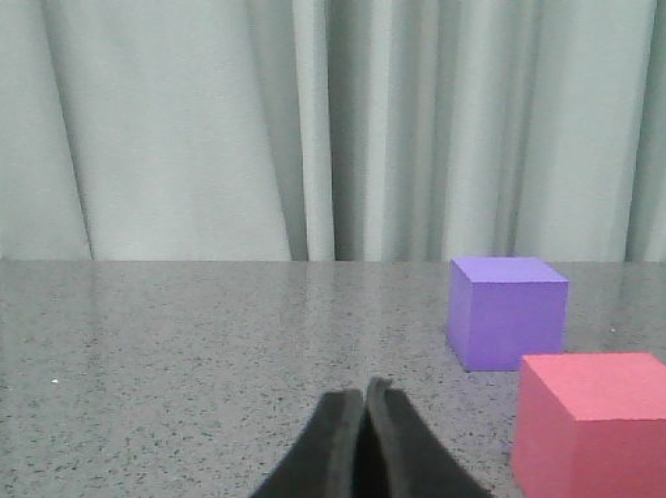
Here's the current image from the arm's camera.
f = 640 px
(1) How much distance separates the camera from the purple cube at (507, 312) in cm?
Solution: 39.7 centimeters
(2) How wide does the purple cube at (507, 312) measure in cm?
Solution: 7.9 centimeters
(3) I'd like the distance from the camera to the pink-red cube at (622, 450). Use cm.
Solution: 23.6 centimeters
